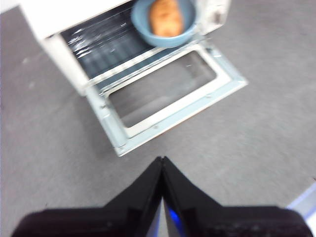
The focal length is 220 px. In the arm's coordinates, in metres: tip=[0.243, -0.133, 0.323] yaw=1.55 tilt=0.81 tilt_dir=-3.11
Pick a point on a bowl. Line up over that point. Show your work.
Bowl: pixel (170, 41)
Where the gripper would land: (172, 211)
Error right in the image ≈ 0.006 m
Error up in the image ≈ 0.305 m
Image right, in the arm's axes = (cos(yaw), sin(yaw)) = (cos(1.55), sin(1.55)) = (0.021, 1.000)
Image up, in the arm's axes = (-sin(yaw), cos(yaw)) = (-1.000, 0.021)
Move = error right · image right + error up · image up = 0.006 · (0.021, 1.000) + 0.305 · (-1.000, 0.021) = (-0.305, 0.012) m
Goal = tip + move = (0.243, -0.133) + (-0.305, 0.012) = (-0.062, -0.121) m
Length of the move = √((-0.305)² + 0.012²) = 0.305 m
Lined up before moving (within 0.02 m)? 0.305 ≥ 0.02, so no
